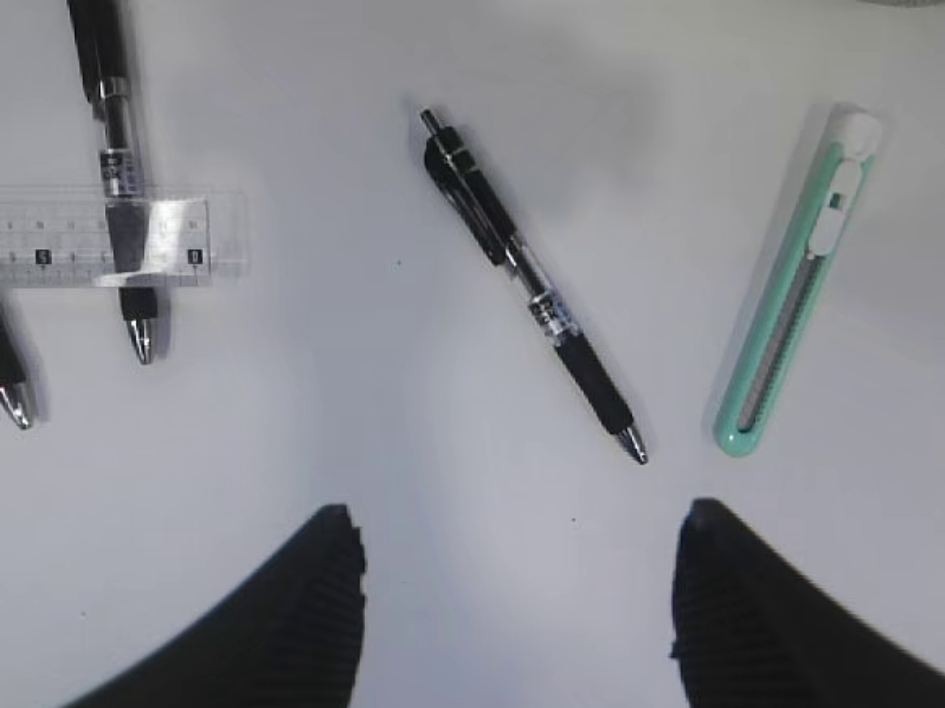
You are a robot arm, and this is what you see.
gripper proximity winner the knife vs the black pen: the black pen
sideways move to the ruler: 15 cm to the left
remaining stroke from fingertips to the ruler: 17 cm
